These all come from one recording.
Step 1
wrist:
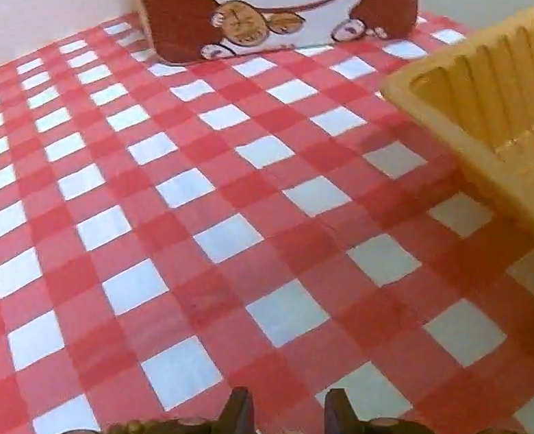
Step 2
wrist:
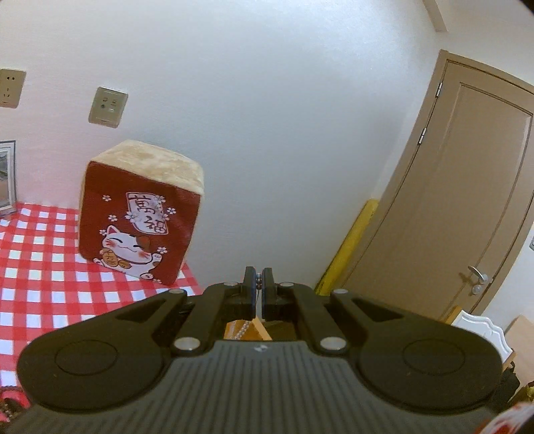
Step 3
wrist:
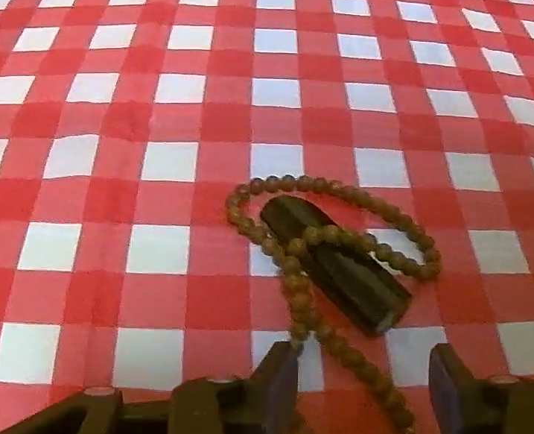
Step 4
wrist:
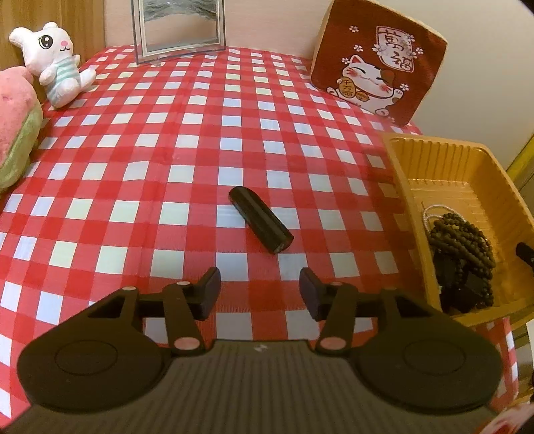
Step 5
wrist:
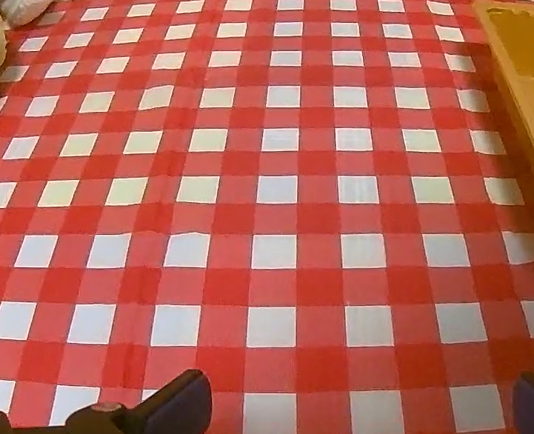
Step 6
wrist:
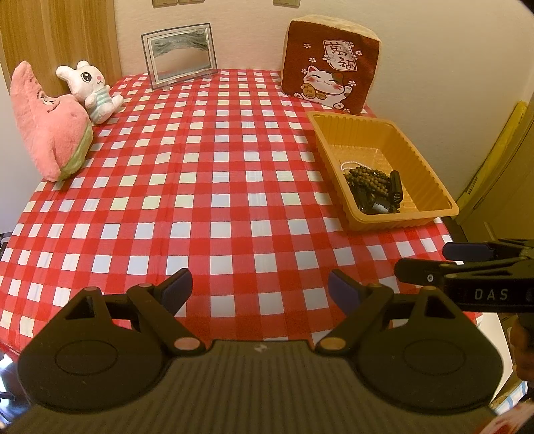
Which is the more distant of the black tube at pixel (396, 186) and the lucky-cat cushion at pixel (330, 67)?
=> the lucky-cat cushion
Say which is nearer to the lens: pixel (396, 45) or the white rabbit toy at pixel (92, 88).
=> Pretty sure it's the white rabbit toy at pixel (92, 88).
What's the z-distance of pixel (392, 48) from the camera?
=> Roughly 655 millimeters from the viewpoint.
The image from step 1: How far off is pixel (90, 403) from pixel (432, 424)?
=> Roughly 134 millimeters.
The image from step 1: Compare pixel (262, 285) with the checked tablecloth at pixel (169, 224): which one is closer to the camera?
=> Pixel (262, 285), by the look of it.
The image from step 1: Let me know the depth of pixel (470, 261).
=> It's roughly 220 millimeters from the lens.
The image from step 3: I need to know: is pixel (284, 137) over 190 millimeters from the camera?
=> Yep
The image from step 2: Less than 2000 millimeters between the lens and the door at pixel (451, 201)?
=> Yep
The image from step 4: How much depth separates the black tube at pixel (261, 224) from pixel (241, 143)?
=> About 86 millimeters.
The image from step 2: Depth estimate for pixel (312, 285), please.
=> That's 1529 millimeters.
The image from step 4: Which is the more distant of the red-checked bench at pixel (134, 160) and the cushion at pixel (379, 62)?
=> The cushion lies farther out.
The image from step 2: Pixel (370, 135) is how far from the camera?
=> Somewhere near 1092 millimeters.
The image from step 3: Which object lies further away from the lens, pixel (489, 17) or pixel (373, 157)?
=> Looks like pixel (489, 17).
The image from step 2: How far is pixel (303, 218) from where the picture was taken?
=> It's roughly 1111 millimeters from the lens.
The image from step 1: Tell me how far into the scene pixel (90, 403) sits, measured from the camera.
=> I'd estimate 189 millimeters.
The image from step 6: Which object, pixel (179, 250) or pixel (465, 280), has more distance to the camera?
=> pixel (179, 250)
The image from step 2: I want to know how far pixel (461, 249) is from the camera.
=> It's about 958 millimeters away.
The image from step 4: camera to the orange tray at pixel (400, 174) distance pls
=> Around 246 millimeters.
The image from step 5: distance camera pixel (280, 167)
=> It's about 388 millimeters away.
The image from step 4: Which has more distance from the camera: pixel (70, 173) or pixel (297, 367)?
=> Probably pixel (70, 173).
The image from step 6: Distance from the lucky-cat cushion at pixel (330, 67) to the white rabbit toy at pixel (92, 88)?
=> The distance is about 561 millimeters.
